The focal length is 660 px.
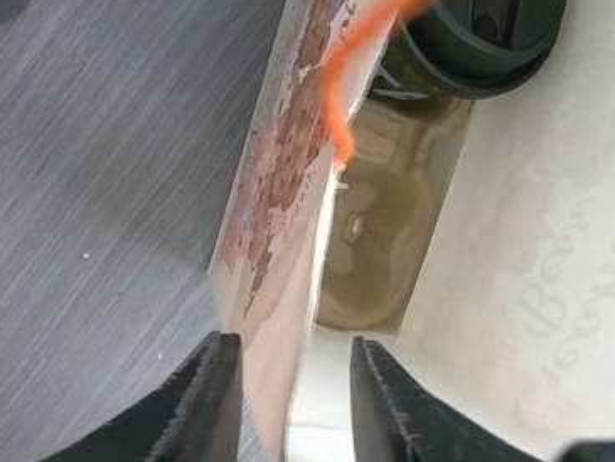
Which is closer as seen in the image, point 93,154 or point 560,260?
point 560,260

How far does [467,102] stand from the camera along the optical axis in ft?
1.194

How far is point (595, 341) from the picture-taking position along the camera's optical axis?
0.225 m

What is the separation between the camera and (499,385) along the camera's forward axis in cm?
26.6

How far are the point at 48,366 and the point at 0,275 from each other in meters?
0.060

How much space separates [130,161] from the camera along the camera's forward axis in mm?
382

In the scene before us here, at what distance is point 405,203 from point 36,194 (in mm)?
208

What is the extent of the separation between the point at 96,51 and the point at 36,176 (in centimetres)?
7.8

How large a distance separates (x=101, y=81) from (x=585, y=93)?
0.252m

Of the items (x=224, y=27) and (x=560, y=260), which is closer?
(x=560, y=260)

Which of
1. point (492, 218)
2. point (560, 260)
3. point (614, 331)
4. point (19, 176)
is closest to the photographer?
point (614, 331)

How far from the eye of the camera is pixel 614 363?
21.3 cm

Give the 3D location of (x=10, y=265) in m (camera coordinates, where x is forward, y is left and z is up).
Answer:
(0.377, 0.170, -0.020)

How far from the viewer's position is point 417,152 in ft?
1.203

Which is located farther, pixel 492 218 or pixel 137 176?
pixel 137 176

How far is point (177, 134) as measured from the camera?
38.5cm

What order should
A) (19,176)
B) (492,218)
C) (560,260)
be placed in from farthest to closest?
(19,176)
(492,218)
(560,260)

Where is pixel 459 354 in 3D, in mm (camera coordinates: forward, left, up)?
(304, -70, -57)

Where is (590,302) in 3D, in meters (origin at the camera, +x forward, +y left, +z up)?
(0.233, -0.101, -0.025)

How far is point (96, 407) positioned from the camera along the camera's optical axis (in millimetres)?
394

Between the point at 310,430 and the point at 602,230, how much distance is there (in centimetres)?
13.6

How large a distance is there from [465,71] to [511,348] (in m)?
0.116

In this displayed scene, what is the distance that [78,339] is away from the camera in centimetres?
38.8
